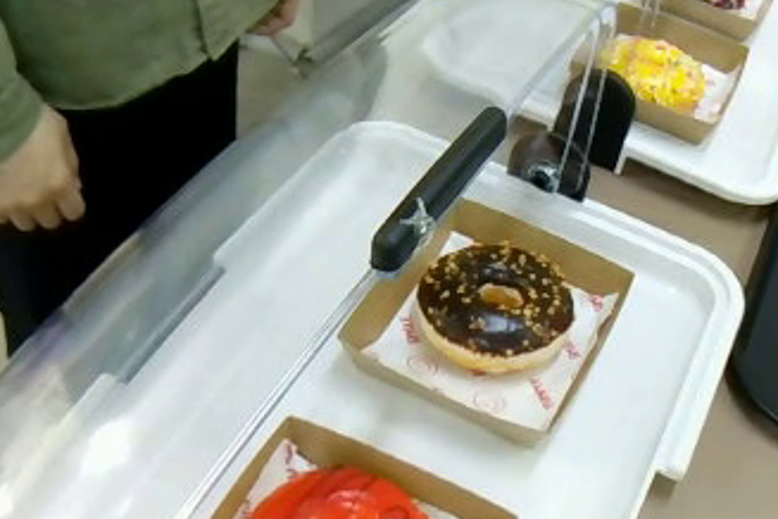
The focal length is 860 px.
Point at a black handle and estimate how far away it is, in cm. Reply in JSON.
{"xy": [443, 184], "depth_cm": 30.3}
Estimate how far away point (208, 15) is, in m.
0.67
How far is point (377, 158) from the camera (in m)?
0.37
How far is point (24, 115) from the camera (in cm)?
56.6
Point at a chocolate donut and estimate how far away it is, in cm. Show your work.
Pixel: (491, 298)
Edge pixels: (417, 308), (572, 308)
Size in the image = 572 - 417 = 155 px
Real size ~ 9.4 cm
Distance from the camera = focal length * real size / size in the image = 860 * 9.4 / 155 = 52.2 cm
